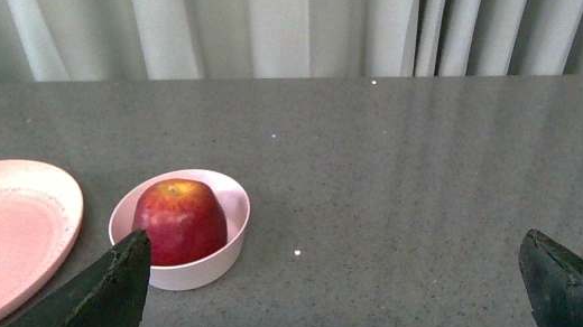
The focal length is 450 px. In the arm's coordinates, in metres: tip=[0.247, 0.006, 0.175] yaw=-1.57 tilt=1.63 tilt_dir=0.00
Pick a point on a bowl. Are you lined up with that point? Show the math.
Bowl: pixel (192, 276)
Going straight down, the gripper lands: below the image
Gap right in the image ≈ -0.098 m
Gap up in the image ≈ 0.188 m
Image right, in the arm's axes = (cos(yaw), sin(yaw)) = (cos(-1.57), sin(-1.57)) = (0.001, -1.000)
Image up, in the arm's axes = (-sin(yaw), cos(yaw)) = (1.000, 0.001)
Move = gap right × image right + gap up × image up = -0.098 × (0.001, -1.000) + 0.188 × (1.000, 0.001) = (0.188, 0.098) m
Target = tip + move = (0.247, 0.006) + (0.188, 0.098) = (0.435, 0.104) m
Distance to move = √(0.188² + 0.098²) = 0.212 m
Lined up (within 0.02 m)? 0.212 ≥ 0.02, so no
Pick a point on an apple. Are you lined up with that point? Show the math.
Apple: pixel (182, 217)
Going straight down, the gripper lands: below the image
Gap right in the image ≈ -0.104 m
Gap up in the image ≈ 0.206 m
Image right, in the arm's axes = (cos(yaw), sin(yaw)) = (cos(-1.57), sin(-1.57)) = (0.001, -1.000)
Image up, in the arm's axes = (-sin(yaw), cos(yaw)) = (1.000, 0.001)
Move = gap right × image right + gap up × image up = -0.104 × (0.001, -1.000) + 0.206 × (1.000, 0.001) = (0.206, 0.104) m
Target = tip + move = (0.247, 0.006) + (0.206, 0.104) = (0.453, 0.110) m
Distance to move = √(0.206² + 0.104²) = 0.231 m
Lined up (within 0.02 m)? 0.231 ≥ 0.02, so no
